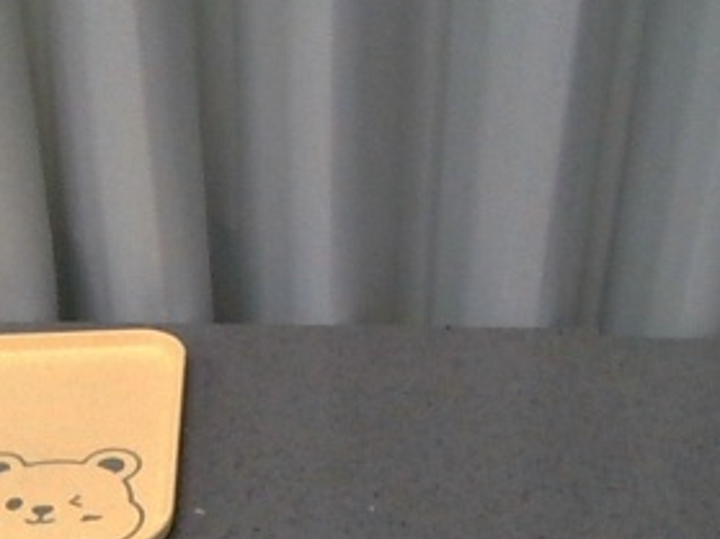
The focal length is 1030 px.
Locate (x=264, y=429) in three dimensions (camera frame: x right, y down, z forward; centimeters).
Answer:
(-5.7, 9.5, 60.1)

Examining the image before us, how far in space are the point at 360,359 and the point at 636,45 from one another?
0.272m

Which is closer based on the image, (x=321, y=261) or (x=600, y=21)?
(x=600, y=21)

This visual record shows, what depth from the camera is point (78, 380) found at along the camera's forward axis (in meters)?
0.646

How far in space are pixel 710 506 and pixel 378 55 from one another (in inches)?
13.64

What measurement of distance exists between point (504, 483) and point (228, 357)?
0.711 feet

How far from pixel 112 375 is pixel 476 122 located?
29.1 cm

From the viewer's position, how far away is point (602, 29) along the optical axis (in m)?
0.668

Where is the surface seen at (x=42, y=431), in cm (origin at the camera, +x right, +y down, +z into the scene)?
(-18.6, 9.5, 58.9)

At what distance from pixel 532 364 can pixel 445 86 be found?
0.195m

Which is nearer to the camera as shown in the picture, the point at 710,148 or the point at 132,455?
the point at 132,455

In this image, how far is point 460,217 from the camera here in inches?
28.82

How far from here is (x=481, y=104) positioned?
69.0 centimetres

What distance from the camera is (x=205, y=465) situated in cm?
56.6

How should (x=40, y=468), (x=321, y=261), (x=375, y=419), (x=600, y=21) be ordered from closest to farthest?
1. (x=40, y=468)
2. (x=375, y=419)
3. (x=600, y=21)
4. (x=321, y=261)

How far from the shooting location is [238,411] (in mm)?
619

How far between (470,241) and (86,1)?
30.0 centimetres

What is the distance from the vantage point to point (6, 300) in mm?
726

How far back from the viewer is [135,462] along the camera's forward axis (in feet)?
1.844

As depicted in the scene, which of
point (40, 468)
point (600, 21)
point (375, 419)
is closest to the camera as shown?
point (40, 468)

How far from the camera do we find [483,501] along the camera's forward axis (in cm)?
54.1

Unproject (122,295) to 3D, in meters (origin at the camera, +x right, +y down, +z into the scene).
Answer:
(-0.171, 0.019, 0.735)

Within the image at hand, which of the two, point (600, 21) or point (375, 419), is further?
point (600, 21)
